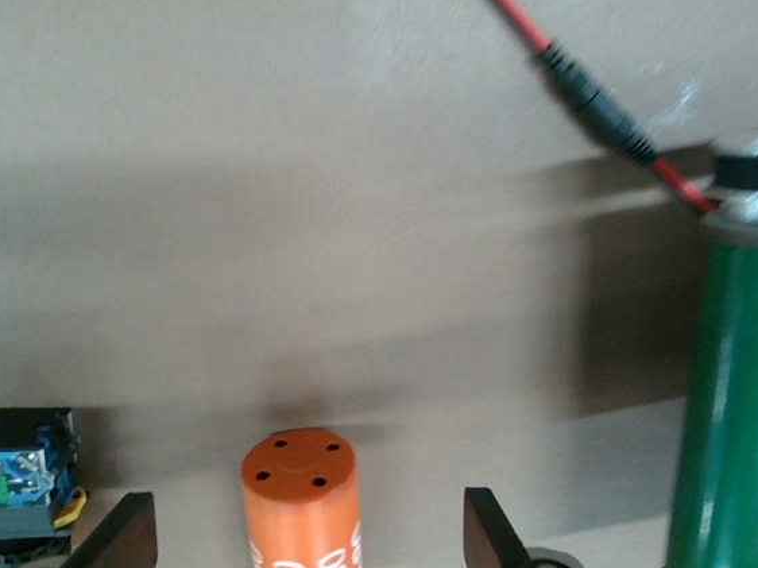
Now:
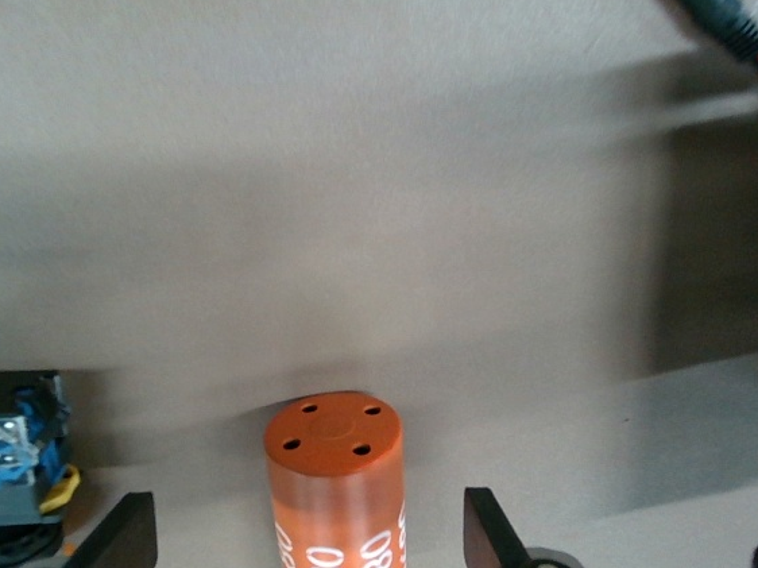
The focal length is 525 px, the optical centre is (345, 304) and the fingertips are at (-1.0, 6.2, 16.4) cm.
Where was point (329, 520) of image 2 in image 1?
[293, 539]
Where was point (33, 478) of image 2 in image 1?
[49, 499]
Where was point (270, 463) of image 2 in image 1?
[245, 490]
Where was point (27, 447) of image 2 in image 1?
[45, 474]
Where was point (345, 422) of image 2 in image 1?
[308, 457]
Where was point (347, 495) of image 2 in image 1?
[307, 519]
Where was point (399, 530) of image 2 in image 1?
[353, 548]
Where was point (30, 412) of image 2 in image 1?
[48, 444]
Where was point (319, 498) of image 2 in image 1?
[285, 521]
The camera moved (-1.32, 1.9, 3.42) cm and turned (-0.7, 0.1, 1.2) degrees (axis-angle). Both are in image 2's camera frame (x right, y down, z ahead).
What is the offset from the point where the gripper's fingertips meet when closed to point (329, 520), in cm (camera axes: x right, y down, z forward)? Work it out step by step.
In image 1: (293, 539)
Lens distortion: small
Without the rotation = (293, 539) rotated by (0.7, -0.1, -1.2) degrees = (297, 532)
Shift in x = 297 - 329 = -32 px
Pixels from centre = 297 - 345 = -48 px
Depth = (focal length * move right - pixels from centre * move ahead) / shift = (525 * (-1.32) - (-48) * 3.42) / (-32) = (-693 - (-164.16)) / (-32) = -528.84 / (-32) = 16.5 cm
Right of the camera = (x - centre x) * depth / focal length = (329 - 345) * 16.5 / 525 = -0.5 cm
Down from the camera = (y - centre y) * depth / focal length = (520 - 304) * 16.5 / 525 = 6.8 cm
From the fingertips = (right, down, depth) - fingertips = (-0.5, 6.8, 16.5) - (-1.0, 6.2, 16.4) = (0.5, 0.6, 0.1) cm
Between the fingers? yes
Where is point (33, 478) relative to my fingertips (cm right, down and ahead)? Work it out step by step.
In image 1: (49, 499)
Lens distortion: small
Without the rotation = (49, 499) rotated by (0.7, -0.1, -1.2) degrees = (53, 498)
Shift in x = 53 - 33 = 20 px
Pixels from centre = 53 - 345 = -292 px
Depth = (focal length * move right - pixels from centre * move ahead) / shift = (525 * (-1.32) - (-292) * 3.42) / 20 = (-693 - (-998.64)) / 20 = 305.64 / 20 = 15.3 cm
Right of the camera = (x - centre x) * depth / focal length = (33 - 345) * 15.3 / 525 = -9.1 cm
Down from the camera = (y - centre y) * depth / focal length = (478 - 304) * 15.3 / 525 = 5.1 cm
From the fingertips = (right, down, depth) - fingertips = (-9.1, 5.1, 15.3) - (-1.0, 6.2, 16.4) = (-8.1, -1.1, -1.1) cm
Between the fingers? no
